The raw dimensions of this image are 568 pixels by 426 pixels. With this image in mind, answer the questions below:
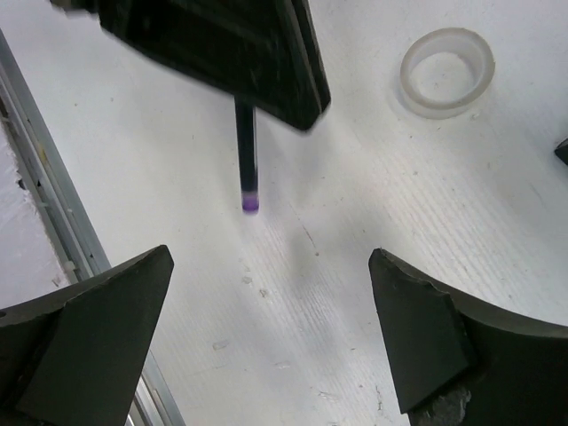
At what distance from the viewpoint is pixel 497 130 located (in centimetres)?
21.0

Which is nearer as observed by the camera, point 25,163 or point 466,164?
point 466,164

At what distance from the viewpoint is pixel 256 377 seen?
24.8 centimetres

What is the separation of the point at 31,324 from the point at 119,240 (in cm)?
22.9

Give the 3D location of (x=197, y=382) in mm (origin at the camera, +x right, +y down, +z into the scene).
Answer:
(-66, 124, 260)

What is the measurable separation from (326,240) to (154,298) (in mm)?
131

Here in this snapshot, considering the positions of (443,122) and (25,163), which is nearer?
(443,122)

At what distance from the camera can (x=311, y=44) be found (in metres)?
0.13

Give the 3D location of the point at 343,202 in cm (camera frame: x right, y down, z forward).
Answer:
(4.0, -1.0, 23.4)

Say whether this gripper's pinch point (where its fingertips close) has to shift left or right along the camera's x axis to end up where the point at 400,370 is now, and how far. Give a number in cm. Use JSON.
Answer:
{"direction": "right", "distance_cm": 4.5}

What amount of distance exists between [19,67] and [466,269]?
0.41m

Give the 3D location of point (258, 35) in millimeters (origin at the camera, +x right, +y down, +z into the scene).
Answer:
(-9, -65, 122)

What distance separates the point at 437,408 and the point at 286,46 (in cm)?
12.1

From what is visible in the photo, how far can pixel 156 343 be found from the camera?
0.27 meters

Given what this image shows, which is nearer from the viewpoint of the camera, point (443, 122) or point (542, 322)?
point (542, 322)

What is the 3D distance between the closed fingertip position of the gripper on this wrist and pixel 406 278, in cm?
6.0

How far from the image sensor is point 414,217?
221mm

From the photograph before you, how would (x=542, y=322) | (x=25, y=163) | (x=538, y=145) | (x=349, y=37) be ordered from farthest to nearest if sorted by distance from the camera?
(x=25, y=163) → (x=349, y=37) → (x=538, y=145) → (x=542, y=322)

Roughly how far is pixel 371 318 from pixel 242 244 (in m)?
0.10

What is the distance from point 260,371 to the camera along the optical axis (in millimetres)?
247

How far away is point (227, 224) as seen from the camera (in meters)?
0.26

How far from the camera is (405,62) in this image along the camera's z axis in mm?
222

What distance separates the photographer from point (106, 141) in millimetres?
288

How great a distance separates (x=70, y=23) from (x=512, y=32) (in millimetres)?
344

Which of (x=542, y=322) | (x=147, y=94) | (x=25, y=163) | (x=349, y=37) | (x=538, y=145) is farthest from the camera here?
(x=25, y=163)

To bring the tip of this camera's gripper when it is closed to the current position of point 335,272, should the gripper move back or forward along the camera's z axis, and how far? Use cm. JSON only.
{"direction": "forward", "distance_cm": 8.5}

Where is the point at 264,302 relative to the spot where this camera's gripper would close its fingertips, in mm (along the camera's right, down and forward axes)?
(-8, 43, 98)
